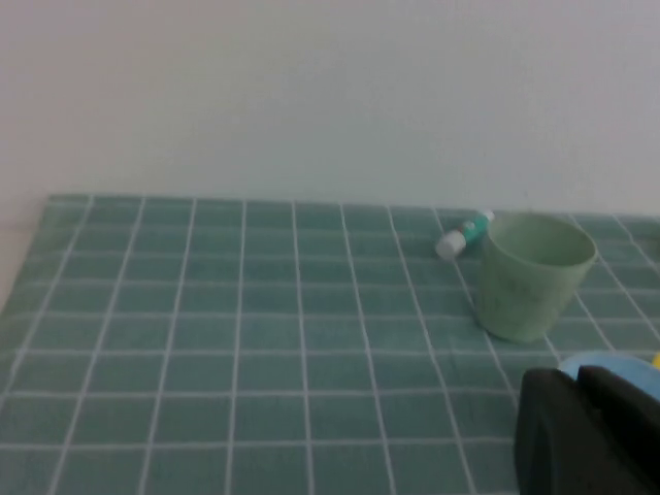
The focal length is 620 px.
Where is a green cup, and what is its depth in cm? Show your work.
Pixel: (539, 293)
Edges: (519, 341), (548, 215)
Span in the image = sqrt((548 - 519)**2 + (341 - 215)**2) = 129 px
True span ~ 9.9 cm
Depth = focal length * true span / span in the image = 620 * 9.9 / 129 = 47.6 cm
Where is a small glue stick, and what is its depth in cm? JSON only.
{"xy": [450, 246], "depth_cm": 57.5}
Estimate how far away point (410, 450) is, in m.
0.394
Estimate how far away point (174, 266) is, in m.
0.530
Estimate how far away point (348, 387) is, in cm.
43.3
